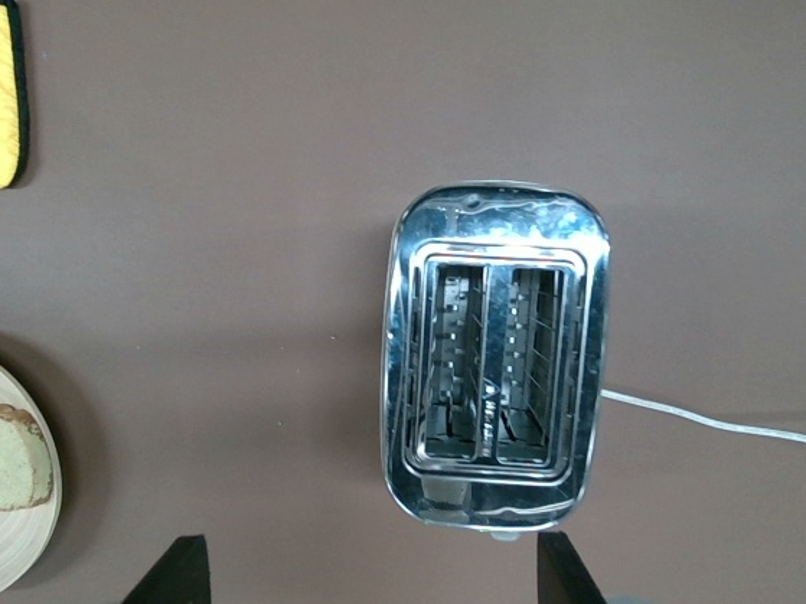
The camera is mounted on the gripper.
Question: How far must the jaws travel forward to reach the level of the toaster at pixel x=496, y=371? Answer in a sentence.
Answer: The toaster at pixel x=496, y=371 lies ahead of the gripper tips, along the gripper axis, by 23.1 cm.

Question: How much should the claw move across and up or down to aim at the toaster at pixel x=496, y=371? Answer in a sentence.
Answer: To aim the arm at the toaster at pixel x=496, y=371, jog it 7.4 cm right and 1.1 cm up.

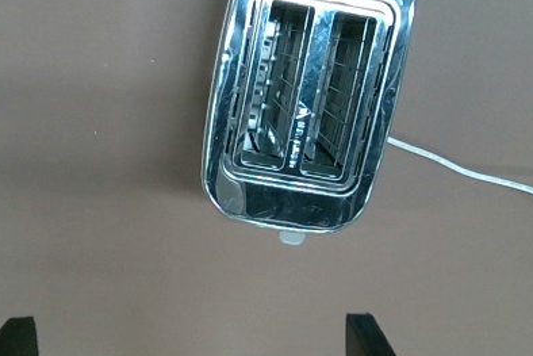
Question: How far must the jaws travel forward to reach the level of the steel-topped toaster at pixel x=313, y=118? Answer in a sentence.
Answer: The steel-topped toaster at pixel x=313, y=118 lies ahead of the gripper tips, along the gripper axis, by 28.9 cm.

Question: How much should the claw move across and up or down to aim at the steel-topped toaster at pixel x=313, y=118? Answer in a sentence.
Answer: To aim the arm at the steel-topped toaster at pixel x=313, y=118, jog it 8.7 cm right and 3.9 cm up.

